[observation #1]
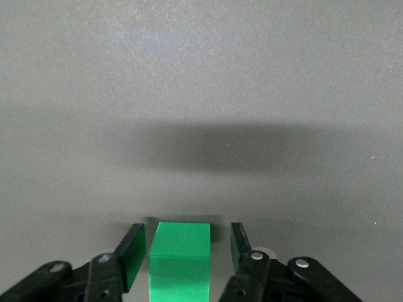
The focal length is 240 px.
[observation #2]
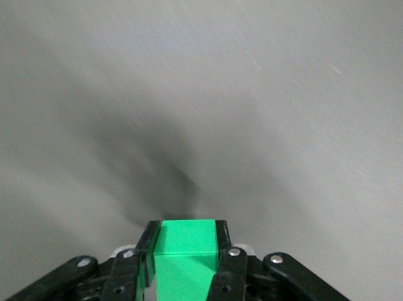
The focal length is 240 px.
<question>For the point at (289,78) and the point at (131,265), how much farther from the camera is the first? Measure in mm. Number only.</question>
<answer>44</answer>
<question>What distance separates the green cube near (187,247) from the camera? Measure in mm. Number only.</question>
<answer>128</answer>
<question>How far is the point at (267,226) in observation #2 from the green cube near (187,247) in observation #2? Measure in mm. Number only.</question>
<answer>84</answer>
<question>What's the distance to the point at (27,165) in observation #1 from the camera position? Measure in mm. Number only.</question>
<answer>155</answer>
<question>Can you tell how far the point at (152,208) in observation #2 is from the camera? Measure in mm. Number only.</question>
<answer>182</answer>
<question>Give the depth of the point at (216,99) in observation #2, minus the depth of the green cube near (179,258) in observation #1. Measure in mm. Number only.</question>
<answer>26</answer>
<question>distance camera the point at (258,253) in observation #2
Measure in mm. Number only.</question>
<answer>198</answer>
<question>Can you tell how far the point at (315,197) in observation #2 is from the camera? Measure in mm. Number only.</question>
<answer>180</answer>
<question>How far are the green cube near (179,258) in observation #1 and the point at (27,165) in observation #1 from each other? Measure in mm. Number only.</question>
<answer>115</answer>
